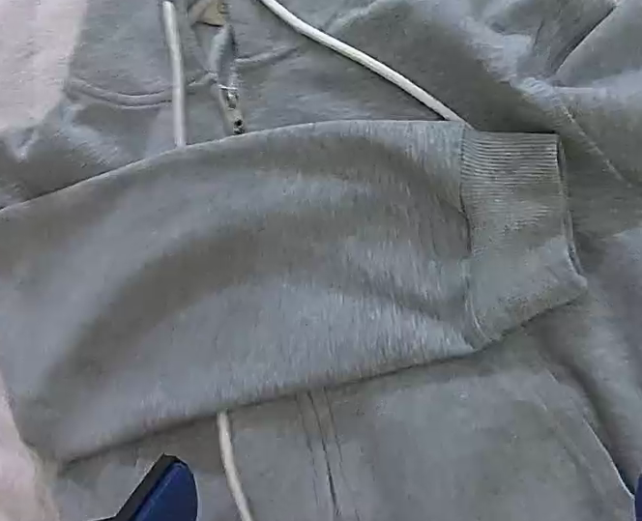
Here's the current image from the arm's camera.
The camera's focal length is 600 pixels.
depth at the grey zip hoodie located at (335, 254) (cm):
30
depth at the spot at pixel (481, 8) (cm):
27
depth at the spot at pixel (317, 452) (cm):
30
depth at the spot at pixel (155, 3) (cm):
34
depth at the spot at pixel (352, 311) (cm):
30
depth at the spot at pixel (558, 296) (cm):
25
